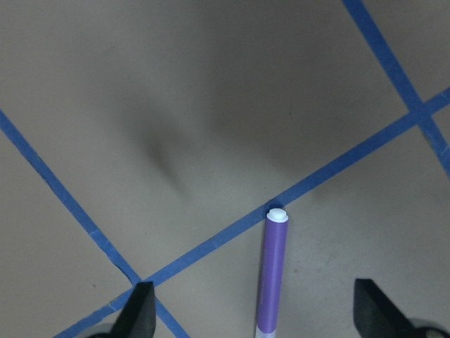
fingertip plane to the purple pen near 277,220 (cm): 6.9
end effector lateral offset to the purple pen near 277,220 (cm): right 2.2
